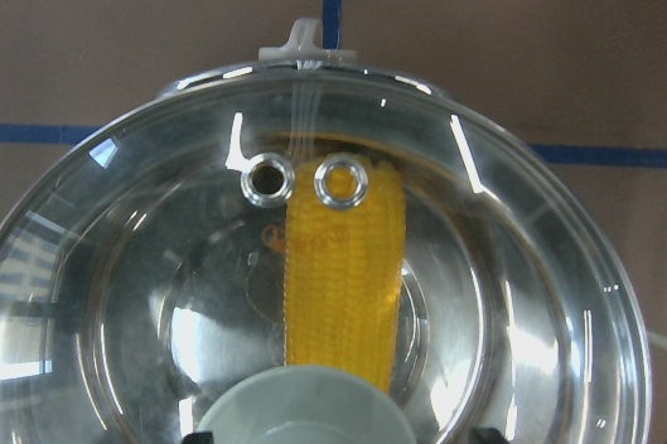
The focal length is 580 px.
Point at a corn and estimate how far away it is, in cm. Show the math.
Pixel: (344, 257)
Opposite edges: (285, 268), (399, 276)
Size in pixels = √((399 − 285)² + (276 − 268)²) = 114 px
Real size ≈ 4.8 cm
Depth = focal length × real size / size in pixels = 580 × 4.8 / 114 = 24.4 cm
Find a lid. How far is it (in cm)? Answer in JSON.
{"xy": [134, 289], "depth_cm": 25.7}
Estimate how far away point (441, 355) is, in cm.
27.3
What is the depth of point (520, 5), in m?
0.305
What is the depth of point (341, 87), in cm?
19.5
